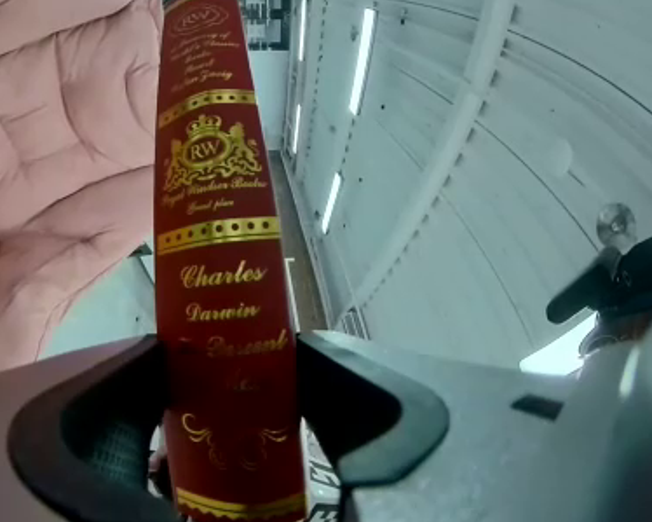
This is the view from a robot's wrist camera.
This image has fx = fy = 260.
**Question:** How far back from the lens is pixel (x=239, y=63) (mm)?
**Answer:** 98 mm

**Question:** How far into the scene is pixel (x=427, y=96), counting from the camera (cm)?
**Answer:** 240 cm

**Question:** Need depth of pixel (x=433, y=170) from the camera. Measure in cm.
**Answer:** 239 cm

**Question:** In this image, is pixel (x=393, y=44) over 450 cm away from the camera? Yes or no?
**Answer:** no

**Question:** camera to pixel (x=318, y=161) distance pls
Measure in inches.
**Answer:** 195 in

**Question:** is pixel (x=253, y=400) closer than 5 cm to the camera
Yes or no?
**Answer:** no

